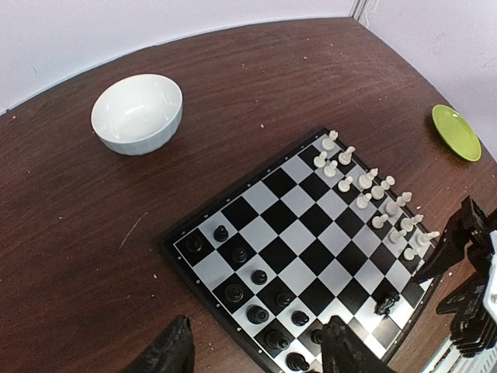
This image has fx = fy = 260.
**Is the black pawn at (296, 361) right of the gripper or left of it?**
right

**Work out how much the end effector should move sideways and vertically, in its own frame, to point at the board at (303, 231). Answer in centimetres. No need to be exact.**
right: 5 / down: 7

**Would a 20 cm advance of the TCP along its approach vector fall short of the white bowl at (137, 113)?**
Yep.

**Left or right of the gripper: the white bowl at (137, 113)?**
left

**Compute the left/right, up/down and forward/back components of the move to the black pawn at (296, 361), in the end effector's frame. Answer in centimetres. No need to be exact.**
right: 4 / down: 16 / forward: 7

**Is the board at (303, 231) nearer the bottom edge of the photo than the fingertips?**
Nope.

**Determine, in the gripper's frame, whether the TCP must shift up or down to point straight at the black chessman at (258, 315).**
down

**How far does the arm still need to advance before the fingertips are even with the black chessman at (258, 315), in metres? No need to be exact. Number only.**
0.11

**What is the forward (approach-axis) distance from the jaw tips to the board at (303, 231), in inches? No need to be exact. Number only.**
7

